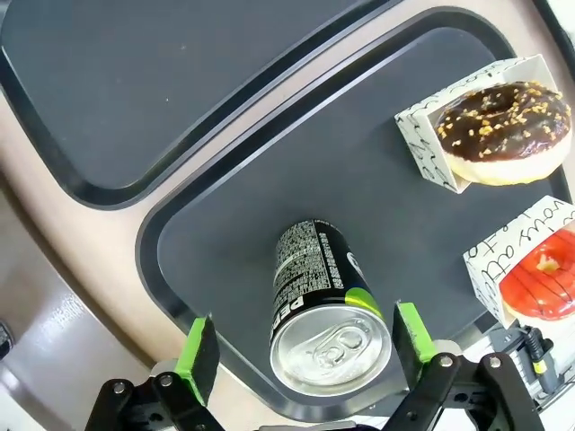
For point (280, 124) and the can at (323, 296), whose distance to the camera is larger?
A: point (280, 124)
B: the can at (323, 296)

A

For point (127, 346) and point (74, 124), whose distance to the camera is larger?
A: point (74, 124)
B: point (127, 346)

B

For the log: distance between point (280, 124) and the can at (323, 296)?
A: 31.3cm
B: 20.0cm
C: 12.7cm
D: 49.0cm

C

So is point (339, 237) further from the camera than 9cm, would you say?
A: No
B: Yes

B

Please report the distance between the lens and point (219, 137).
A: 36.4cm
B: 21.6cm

B

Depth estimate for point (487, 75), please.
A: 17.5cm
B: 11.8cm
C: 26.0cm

A

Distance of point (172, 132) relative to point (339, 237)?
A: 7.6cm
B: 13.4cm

B

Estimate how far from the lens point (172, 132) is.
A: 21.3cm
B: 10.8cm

A

